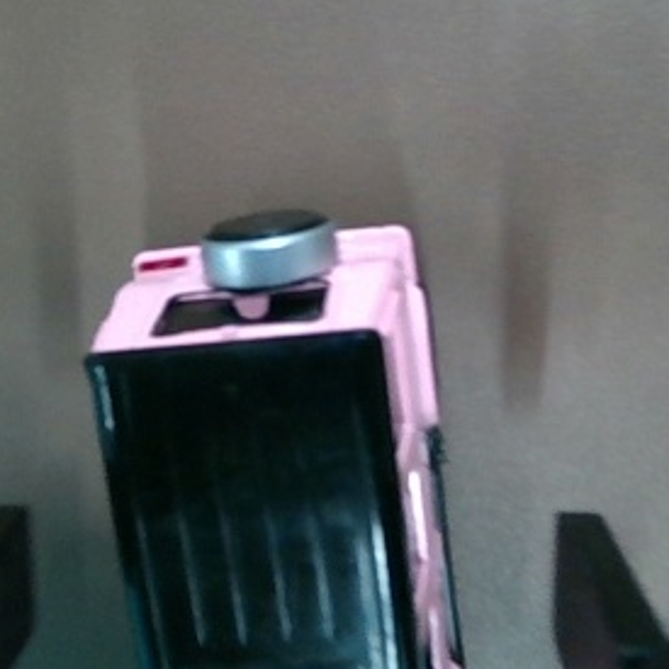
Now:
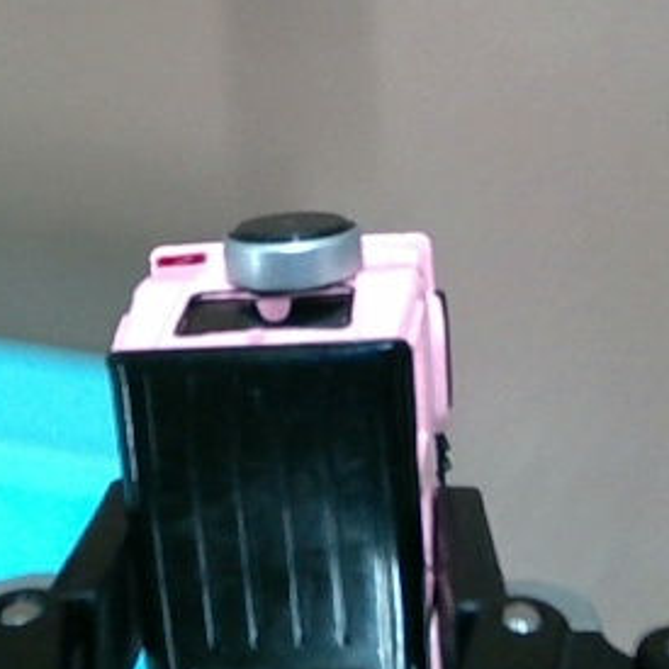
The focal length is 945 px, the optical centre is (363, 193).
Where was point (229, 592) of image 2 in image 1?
moved
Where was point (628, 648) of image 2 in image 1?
on the gripper
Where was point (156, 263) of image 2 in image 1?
moved
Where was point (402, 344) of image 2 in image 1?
moved
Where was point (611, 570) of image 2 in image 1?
out of view
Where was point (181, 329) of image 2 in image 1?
moved
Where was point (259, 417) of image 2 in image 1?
moved
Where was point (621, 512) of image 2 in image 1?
out of view
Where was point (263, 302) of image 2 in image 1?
moved
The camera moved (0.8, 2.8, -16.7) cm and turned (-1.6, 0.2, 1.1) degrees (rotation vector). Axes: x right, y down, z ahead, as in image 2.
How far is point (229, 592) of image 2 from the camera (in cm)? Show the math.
In image 1: it moved, so can't triangulate
Estimated depth ≈ 14.0 cm
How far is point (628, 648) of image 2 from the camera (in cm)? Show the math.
In image 1: it moves with the camera, so can't triangulate
Estimated depth ≈ 37.4 cm
